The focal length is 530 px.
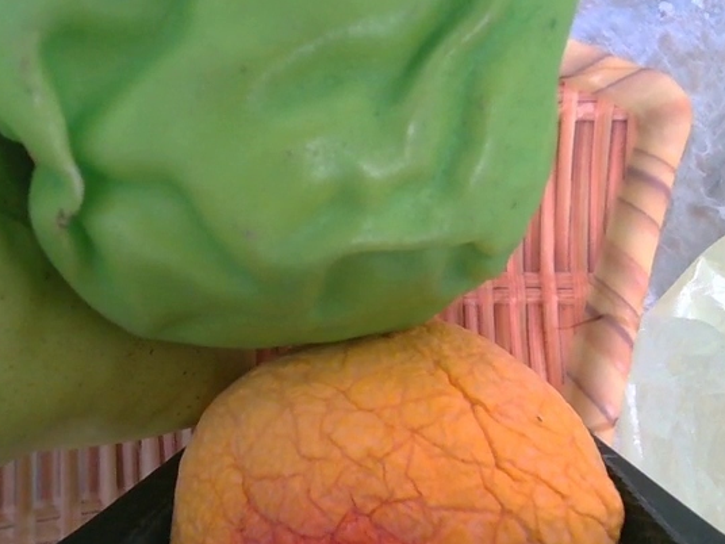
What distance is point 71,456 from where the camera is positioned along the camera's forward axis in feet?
0.33

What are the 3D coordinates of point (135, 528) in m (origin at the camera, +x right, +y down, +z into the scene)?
(-0.027, 0.031, 0.064)

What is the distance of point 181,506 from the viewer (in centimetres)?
6.6

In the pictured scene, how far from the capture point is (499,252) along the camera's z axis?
0.06 meters

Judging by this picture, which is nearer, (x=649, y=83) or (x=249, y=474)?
(x=249, y=474)

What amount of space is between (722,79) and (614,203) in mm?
108

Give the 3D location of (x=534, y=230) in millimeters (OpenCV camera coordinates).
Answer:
(37, -9, 111)

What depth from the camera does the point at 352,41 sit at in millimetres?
44

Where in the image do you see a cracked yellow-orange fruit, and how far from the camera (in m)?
[388,471], 0.057 m

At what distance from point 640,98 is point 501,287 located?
0.05 m

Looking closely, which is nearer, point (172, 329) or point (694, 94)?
point (172, 329)

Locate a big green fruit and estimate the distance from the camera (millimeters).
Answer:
(280,137), 44 millimeters

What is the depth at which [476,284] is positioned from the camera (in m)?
0.06

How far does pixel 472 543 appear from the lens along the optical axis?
2.10 inches

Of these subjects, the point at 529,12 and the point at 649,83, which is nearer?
the point at 529,12

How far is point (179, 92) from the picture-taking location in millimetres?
43

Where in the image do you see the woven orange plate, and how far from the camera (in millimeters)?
(605,205), 108 millimeters

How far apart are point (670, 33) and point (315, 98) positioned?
171 mm

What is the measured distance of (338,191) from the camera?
1.85 inches
